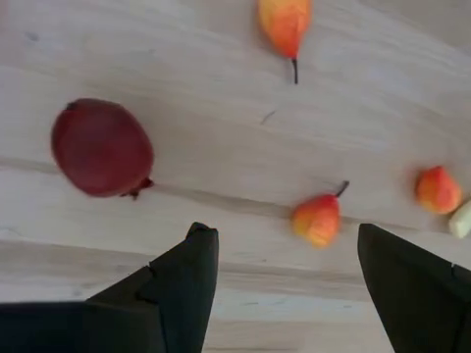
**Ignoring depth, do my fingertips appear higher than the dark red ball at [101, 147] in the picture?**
No.

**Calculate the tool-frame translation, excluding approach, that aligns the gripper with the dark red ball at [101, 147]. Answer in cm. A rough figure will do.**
The alignment correction needed for the dark red ball at [101, 147] in the tool frame is 8 centimeters left and 2 centimeters up.

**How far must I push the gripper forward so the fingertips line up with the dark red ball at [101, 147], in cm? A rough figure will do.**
About 4 centimeters along the axis.

